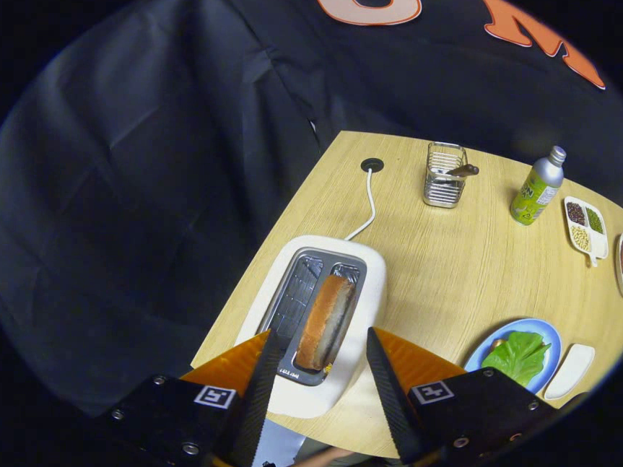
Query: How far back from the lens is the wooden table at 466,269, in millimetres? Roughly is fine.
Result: 344 mm
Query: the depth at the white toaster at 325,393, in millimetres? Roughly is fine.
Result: 168 mm
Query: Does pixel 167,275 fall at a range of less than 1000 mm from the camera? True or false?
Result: true
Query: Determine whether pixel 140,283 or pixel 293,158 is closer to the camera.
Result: pixel 140,283
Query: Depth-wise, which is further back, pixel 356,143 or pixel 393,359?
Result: pixel 356,143
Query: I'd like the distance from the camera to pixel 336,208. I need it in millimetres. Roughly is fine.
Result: 514 mm
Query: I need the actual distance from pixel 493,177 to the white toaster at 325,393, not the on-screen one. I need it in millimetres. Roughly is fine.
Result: 585 mm
